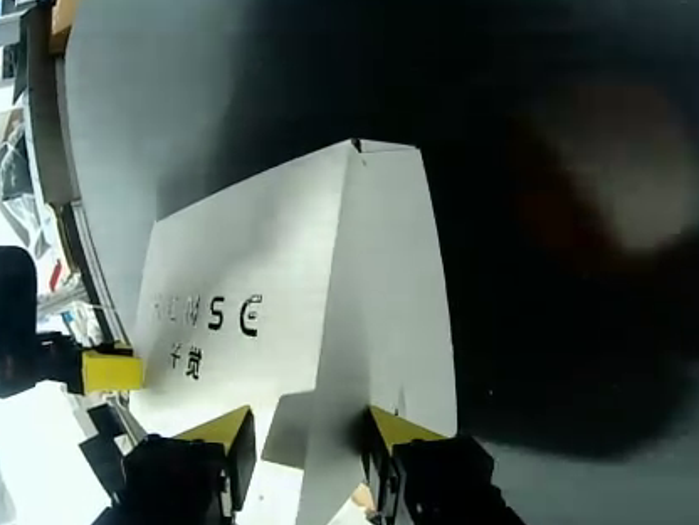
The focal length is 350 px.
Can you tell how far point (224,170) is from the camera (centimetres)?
approximately 22.7 cm
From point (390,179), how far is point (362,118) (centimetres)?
approximately 4.3 cm
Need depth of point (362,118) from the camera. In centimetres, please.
approximately 15.1 cm
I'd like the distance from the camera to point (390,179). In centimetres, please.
approximately 12.7 cm
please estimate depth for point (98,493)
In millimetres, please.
approximately 2115 mm
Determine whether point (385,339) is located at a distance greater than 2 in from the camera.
yes
